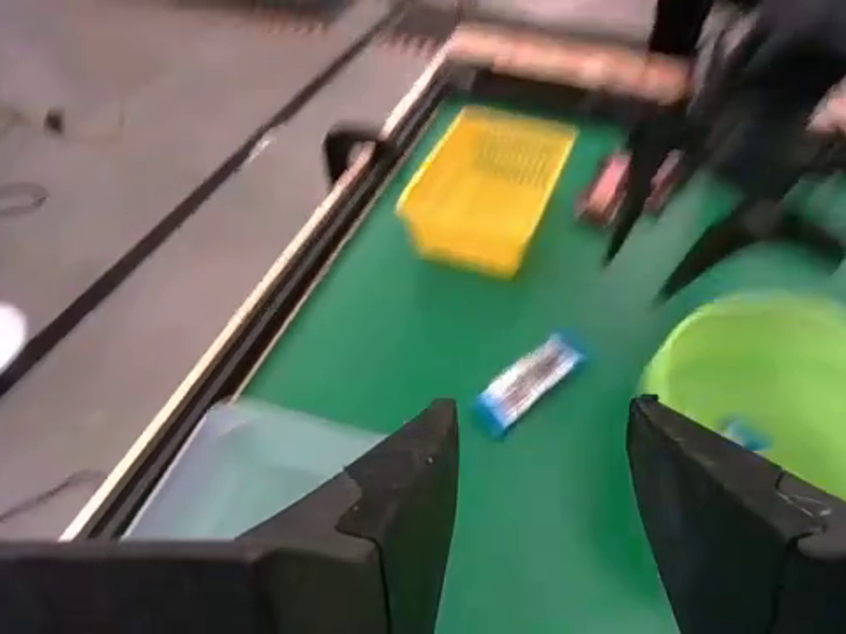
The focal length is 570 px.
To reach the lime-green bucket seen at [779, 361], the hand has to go right.
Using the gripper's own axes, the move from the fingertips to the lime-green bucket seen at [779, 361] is 16.7 cm to the right, 8.8 cm down and 22.7 cm forward.
